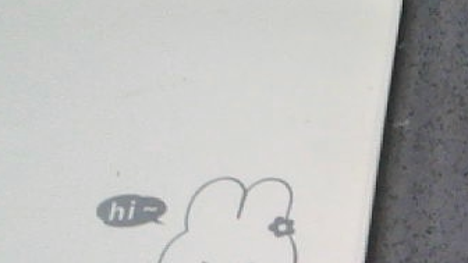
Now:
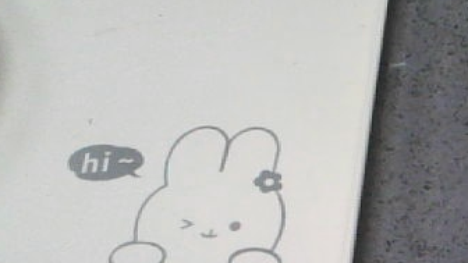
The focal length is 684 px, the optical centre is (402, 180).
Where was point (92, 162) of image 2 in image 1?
[119, 210]
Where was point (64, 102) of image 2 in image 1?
[95, 156]
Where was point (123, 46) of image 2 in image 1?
[150, 106]
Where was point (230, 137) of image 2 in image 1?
[247, 187]
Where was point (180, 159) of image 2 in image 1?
[200, 207]
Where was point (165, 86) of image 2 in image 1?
[187, 142]
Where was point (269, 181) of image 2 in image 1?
[282, 226]
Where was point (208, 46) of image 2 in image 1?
[228, 106]
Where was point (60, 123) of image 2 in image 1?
[91, 175]
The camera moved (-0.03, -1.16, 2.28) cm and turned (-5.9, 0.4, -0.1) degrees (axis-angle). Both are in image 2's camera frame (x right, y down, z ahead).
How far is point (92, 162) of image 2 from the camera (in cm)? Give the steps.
In image 1: (119, 210)
Lens distortion: small
Without the rotation = (119, 210) rotated by (5.9, -0.4, 0.1) degrees = (113, 139)
Parallax in y = 139 − 162 = -23 px
Pixels from centre = 139 − 180 = -41 px
Depth = (focal length × move down − pixels from centre × move ahead) / parallax = (684 × (-1.16) − (-41) × 2.28) / (-23) = (-793.44 − (-93.48)) / (-23) = -699.96 / (-23) = 30.4 cm
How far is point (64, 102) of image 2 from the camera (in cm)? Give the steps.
In image 1: (95, 156)
Lens distortion: small
Without the rotation = (95, 156) rotated by (5.9, -0.4, 0.1) degrees = (87, 84)
Parallax in x = 87 − 64 = 23 px
Pixels from centre = 87 − 402 = -315 px
Depth = (focal length × move right − pixels from centre × move ahead) / parallax = (684 × (-0.03) − (-315) × 2.28) / 23 = (-20.52 − (-718.2)) / 23 = 697.68 / 23 = 30.3 cm
